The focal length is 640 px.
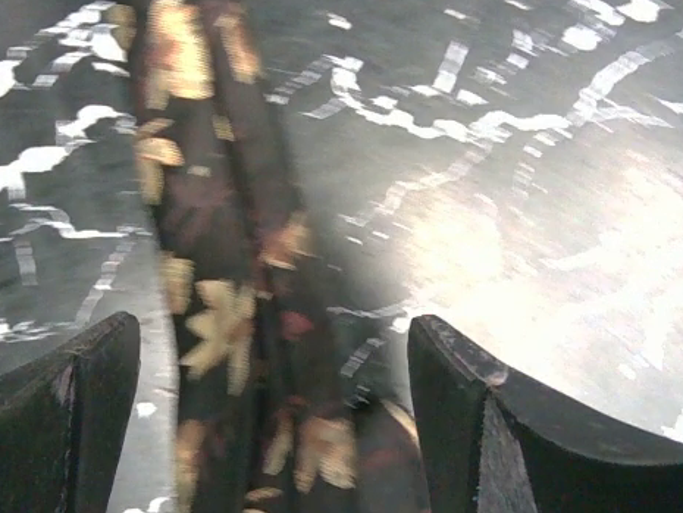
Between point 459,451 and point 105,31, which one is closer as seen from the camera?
point 459,451

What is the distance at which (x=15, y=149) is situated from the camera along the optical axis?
0.223m

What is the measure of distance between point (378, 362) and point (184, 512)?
0.274ft

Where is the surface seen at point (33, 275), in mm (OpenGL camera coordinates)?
(-111, -7, -222)

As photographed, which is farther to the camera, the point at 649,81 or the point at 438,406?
the point at 649,81

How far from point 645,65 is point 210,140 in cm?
15.0

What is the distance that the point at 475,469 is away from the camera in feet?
0.312

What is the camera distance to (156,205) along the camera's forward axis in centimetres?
22.2

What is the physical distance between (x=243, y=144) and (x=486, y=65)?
88mm

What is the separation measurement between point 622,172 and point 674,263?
0.035 m

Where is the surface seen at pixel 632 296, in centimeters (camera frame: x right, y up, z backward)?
(9.7, -1.3, -21.9)

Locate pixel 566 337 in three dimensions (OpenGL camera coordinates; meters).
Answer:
(0.075, -0.027, -0.219)

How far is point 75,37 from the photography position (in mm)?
223

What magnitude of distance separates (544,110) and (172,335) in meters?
0.149

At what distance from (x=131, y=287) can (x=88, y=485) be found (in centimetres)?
11.7

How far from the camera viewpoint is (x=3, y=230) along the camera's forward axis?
22.3cm

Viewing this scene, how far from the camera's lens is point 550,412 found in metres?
0.088

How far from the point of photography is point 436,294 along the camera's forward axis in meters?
0.220

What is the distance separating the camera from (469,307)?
0.720 feet

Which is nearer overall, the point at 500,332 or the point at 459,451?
the point at 459,451

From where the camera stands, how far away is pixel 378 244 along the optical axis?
22.0 centimetres
